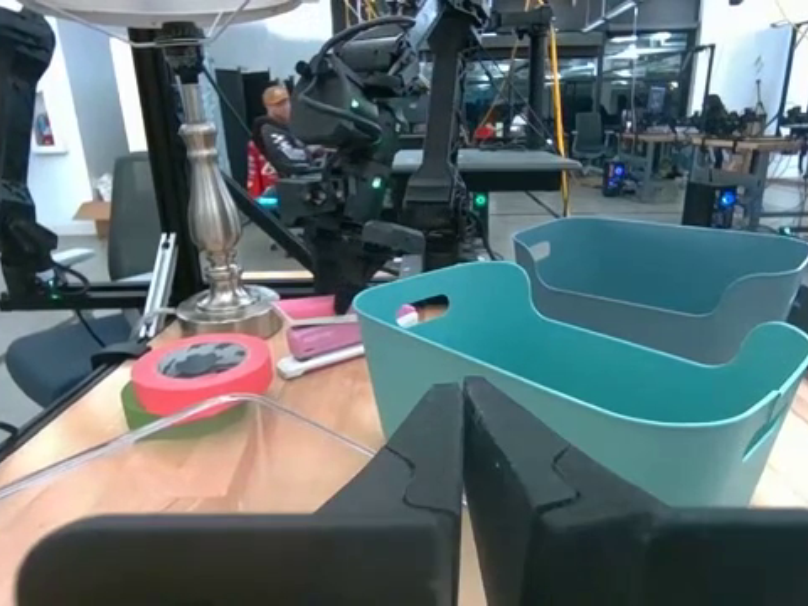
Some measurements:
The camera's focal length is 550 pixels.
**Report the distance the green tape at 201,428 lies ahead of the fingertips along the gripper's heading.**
Around 29.8 cm forward.

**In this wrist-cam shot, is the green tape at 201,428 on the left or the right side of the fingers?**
From what I can see, left.

